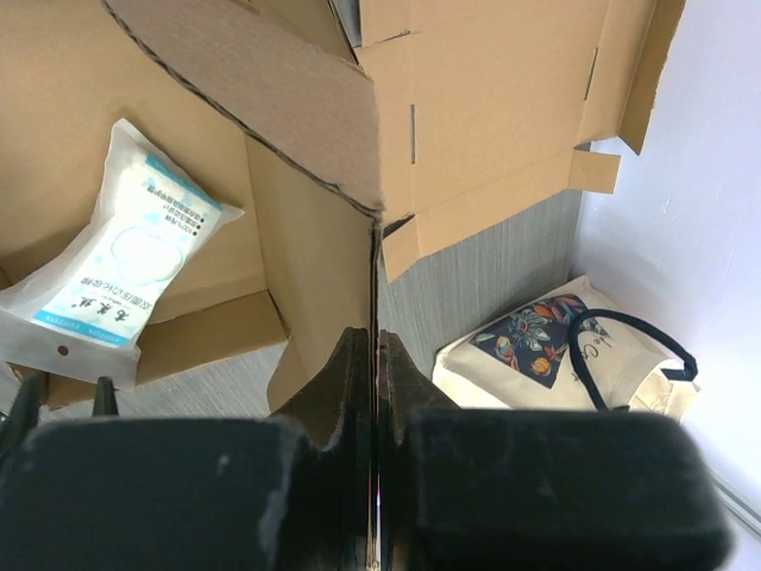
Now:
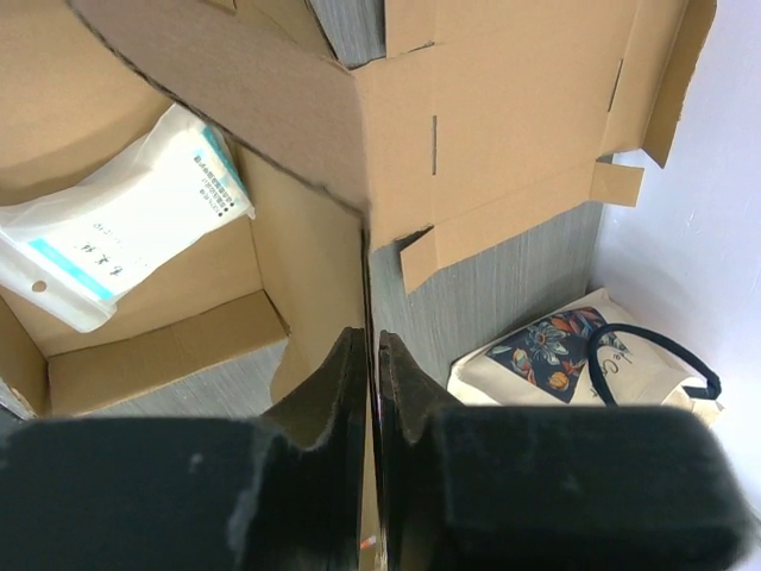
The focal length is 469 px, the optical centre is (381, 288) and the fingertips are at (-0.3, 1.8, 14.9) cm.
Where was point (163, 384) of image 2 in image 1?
[154, 380]
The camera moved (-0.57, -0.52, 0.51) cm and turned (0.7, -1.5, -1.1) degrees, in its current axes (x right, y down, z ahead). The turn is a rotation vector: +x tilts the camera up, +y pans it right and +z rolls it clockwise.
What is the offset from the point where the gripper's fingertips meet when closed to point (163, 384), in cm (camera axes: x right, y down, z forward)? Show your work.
Match in image 1: (154, 380)
Lens distortion: small
With the camera's turn undone = (154, 380) rotated by (-0.7, 1.5, 1.1) degrees = (167, 381)
Parallax in x = 167 - 163 = 4 px, too small to triangulate
Depth by eye ≈ 35.6 cm
Right of the camera ≈ -16.7 cm
Down from the camera ≈ 7.4 cm
Offset = (right, down, depth) - fingertips = (-16.7, 7.4, 35.6) - (-0.3, 1.8, 14.9) = (-16.4, 5.6, 20.7) cm
Would closing now pinch that exact spot? no
